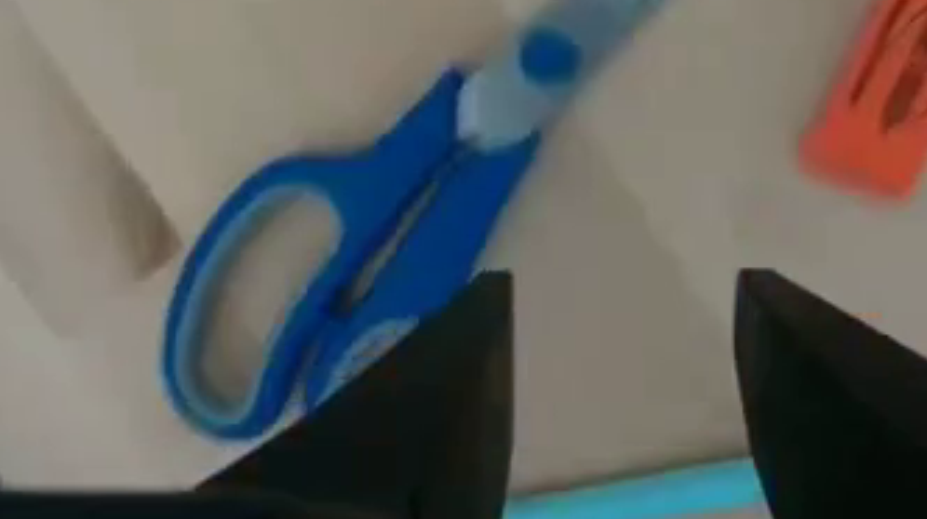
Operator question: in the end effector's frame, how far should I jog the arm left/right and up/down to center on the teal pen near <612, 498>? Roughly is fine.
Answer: right: 1 centimeter, down: 8 centimeters
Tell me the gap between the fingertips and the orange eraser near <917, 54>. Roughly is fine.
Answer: 8 centimeters
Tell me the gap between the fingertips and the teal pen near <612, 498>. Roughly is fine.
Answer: 10 centimeters
